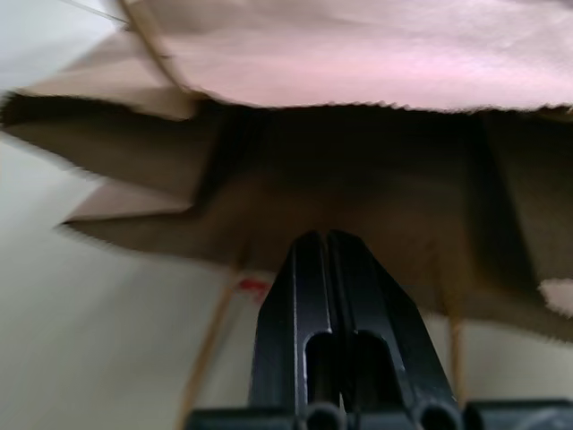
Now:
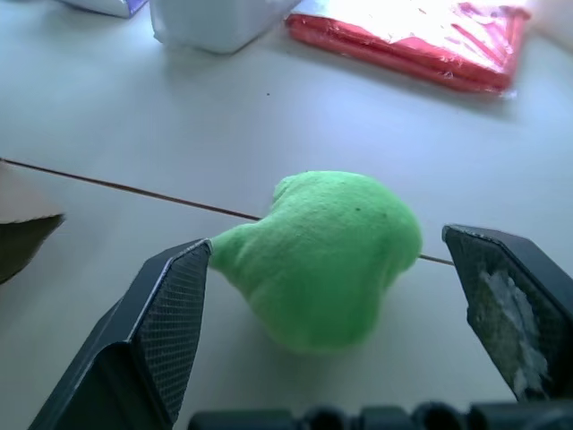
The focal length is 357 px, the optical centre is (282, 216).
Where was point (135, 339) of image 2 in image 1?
on the gripper
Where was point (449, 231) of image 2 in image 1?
on the gripper
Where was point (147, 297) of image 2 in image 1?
on the gripper
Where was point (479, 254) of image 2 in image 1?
on the gripper
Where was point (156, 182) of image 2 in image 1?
out of view
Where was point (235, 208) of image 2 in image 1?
out of view
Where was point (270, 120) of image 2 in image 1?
out of view
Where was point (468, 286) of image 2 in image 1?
on the gripper
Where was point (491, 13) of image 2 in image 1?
out of view
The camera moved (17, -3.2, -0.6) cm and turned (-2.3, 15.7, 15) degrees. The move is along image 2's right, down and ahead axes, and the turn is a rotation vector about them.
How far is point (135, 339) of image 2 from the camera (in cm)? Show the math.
In image 1: it moves with the camera, so can't triangulate
Estimated depth ≈ 6.0 cm
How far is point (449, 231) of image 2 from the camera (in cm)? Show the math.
In image 1: it moves with the camera, so can't triangulate
Estimated depth ≈ 10.0 cm
